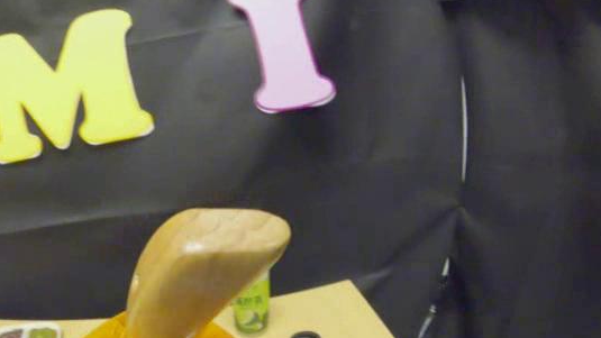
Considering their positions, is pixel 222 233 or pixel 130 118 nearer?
pixel 222 233

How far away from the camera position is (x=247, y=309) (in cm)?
55.1

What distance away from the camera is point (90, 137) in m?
0.64

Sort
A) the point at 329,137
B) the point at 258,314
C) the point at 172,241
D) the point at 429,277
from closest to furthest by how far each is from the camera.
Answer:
the point at 172,241 → the point at 258,314 → the point at 329,137 → the point at 429,277

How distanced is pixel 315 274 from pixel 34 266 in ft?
2.21

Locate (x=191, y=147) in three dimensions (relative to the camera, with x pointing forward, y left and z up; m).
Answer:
(0.709, 0.220, 0.049)

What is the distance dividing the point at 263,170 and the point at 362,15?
1.551ft

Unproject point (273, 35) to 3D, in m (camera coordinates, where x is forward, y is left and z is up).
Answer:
(0.720, 0.037, 0.314)

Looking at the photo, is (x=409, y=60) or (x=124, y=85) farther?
(x=409, y=60)

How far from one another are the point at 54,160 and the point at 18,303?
43.5cm

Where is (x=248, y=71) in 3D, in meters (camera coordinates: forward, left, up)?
(0.721, 0.096, 0.227)

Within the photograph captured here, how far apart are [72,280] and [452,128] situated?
1022 mm

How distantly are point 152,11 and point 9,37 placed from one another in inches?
12.59

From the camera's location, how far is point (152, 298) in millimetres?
78

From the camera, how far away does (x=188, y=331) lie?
0.281 feet

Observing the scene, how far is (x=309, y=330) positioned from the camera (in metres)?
0.59

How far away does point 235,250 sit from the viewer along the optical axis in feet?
0.25

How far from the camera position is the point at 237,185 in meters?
0.76

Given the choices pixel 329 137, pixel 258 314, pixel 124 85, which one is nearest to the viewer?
pixel 258 314

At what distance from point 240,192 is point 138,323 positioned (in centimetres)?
68.6

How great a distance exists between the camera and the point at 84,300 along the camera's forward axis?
2.235 ft

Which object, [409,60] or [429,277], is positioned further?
[429,277]

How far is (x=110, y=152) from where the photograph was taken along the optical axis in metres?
0.66
